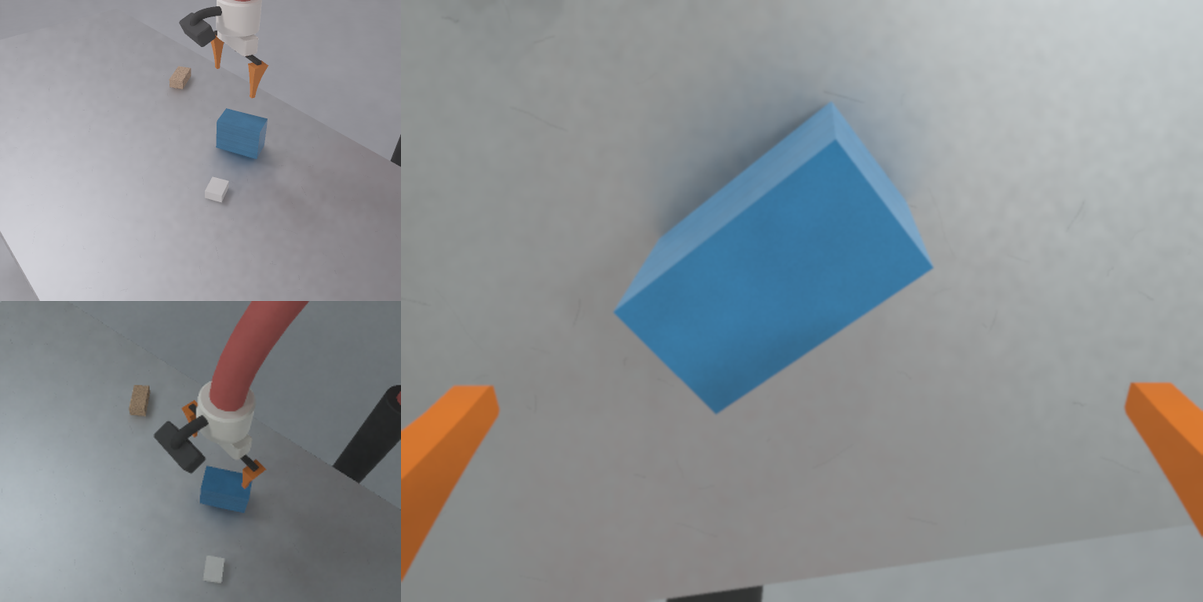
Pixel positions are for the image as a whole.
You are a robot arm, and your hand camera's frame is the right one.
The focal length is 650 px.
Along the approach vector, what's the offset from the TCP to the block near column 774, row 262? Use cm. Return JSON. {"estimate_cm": 7.7}
